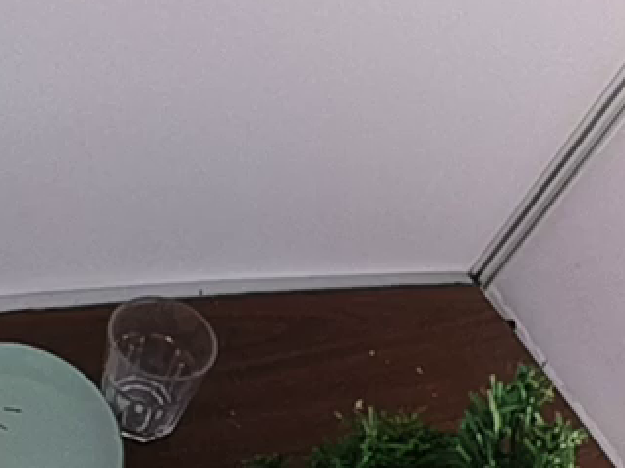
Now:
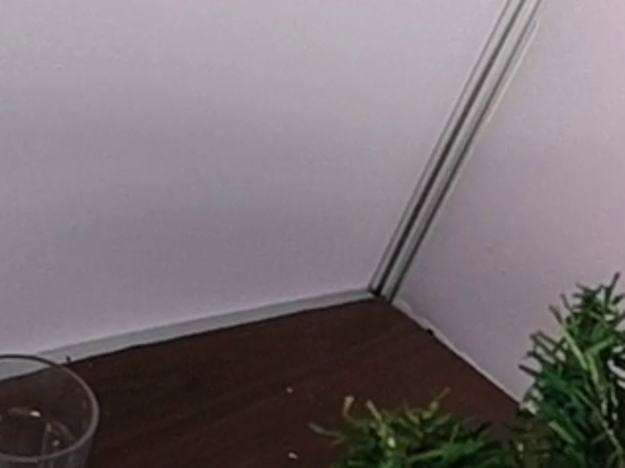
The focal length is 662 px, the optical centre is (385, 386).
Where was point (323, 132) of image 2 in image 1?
[445, 143]
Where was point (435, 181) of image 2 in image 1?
[543, 194]
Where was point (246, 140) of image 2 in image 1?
[376, 144]
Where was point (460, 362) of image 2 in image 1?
[528, 357]
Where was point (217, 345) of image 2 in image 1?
[322, 303]
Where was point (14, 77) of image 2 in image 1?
[193, 82]
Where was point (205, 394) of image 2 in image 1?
[303, 343]
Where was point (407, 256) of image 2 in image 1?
[507, 253]
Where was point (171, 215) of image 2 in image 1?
[304, 194]
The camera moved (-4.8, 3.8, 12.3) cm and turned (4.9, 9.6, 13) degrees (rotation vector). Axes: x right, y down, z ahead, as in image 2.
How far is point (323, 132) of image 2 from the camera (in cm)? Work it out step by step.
Match in image 1: (445, 143)
Lens distortion: too large to triangulate
Estimated depth ~ 60.8 cm
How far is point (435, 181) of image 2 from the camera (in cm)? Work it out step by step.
Match in image 1: (543, 194)
Lens distortion: too large to triangulate
Estimated depth ~ 79.5 cm
